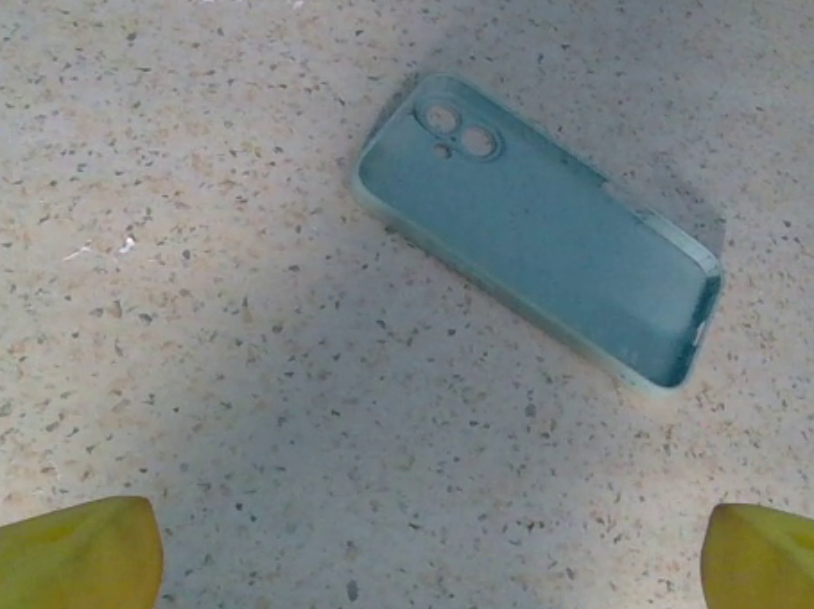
<question>Moving sideways, through which edge could the empty teal phone case located at <536, 226> leave the frame only after the longer trip: right or left?</question>
<answer>left</answer>
<question>Would the test x > width / 2 evaluate to true for the empty teal phone case located at <536, 226>?</question>
<answer>yes</answer>
